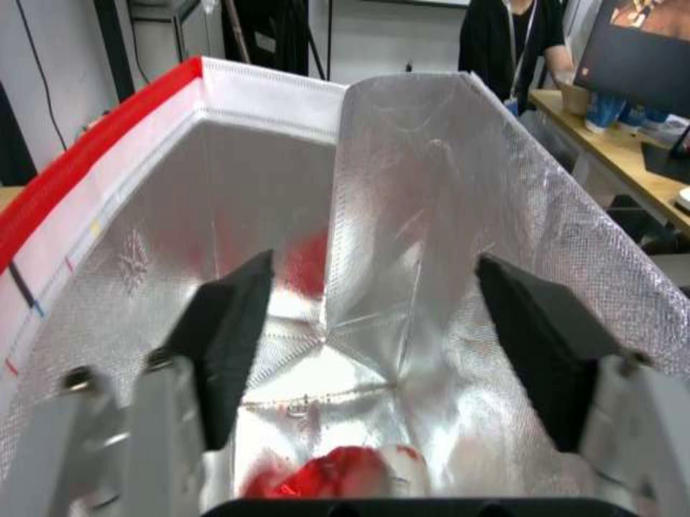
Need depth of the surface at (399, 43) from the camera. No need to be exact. The camera is 93 in from the surface at (399, 43).
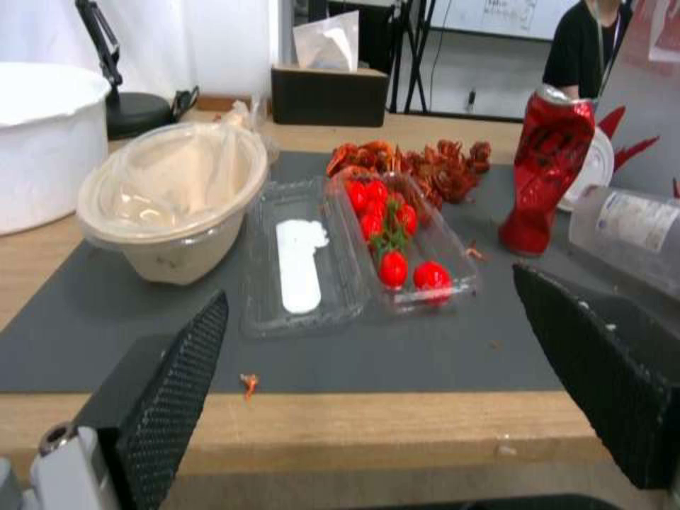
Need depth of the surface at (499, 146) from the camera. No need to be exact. The camera is 27 in from the surface at (499, 146).
